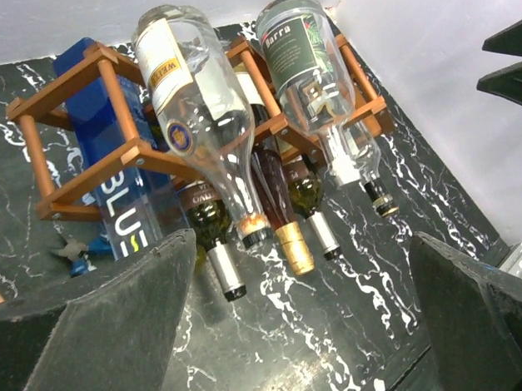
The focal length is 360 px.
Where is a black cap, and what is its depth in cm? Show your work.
Position in the image: (262, 235)
Edge pixels: (243, 243), (272, 230)
Apparent size = sqrt((272 - 243)**2 + (243 - 230)**2) = 32 px
True size ~ 2.9 cm
Depth = focal length * true size / apparent size = 360 * 2.9 / 32 = 32.6 cm
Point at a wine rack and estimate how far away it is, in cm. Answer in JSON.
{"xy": [103, 64], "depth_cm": 34.2}
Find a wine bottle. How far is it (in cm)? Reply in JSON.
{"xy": [267, 165], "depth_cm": 45.0}
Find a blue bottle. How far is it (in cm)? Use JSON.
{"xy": [137, 200], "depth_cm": 35.5}
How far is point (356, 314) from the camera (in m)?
0.589
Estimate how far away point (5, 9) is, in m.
0.481
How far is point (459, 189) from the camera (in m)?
0.827
